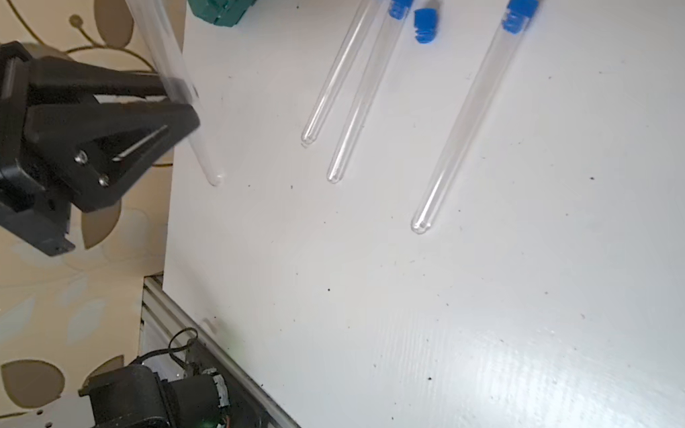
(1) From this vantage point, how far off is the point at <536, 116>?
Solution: Roughly 27.2 centimetres.
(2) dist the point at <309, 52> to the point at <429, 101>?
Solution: Roughly 15.6 centimetres.
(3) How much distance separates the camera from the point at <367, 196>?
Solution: Roughly 37.4 centimetres.
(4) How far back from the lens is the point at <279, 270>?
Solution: Roughly 47.0 centimetres.
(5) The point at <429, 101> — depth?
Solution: Roughly 32.8 centimetres.
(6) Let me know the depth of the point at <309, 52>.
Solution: Roughly 43.1 centimetres.
